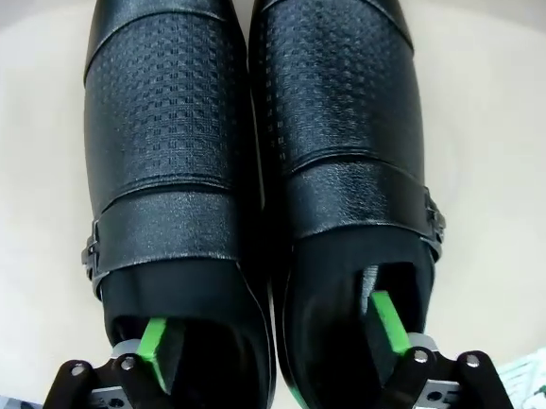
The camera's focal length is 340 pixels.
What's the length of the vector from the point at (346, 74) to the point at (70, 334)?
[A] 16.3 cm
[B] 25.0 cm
B
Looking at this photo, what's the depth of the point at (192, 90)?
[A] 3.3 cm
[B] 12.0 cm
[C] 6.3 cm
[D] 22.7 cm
B
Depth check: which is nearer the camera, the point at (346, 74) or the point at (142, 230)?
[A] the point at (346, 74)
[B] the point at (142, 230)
B
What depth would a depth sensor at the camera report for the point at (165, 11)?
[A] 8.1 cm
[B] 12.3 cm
B
